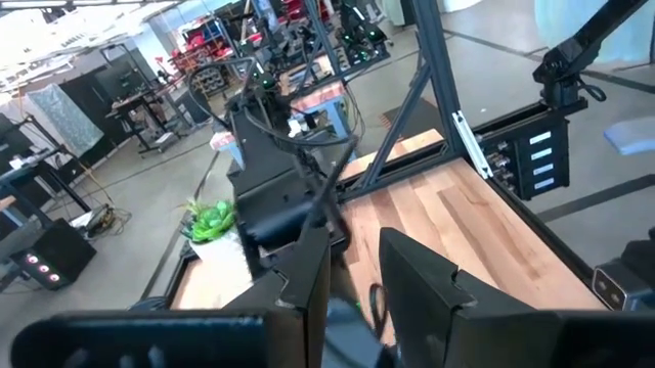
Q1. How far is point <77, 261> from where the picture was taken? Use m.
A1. 3.177 m

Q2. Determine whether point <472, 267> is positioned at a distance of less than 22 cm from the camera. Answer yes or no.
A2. no

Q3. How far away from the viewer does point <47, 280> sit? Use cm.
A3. 295.8 cm

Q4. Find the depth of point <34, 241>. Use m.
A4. 2.874 m

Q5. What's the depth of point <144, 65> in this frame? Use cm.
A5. 525.3 cm

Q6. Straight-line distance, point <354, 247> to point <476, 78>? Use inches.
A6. 126.0 in

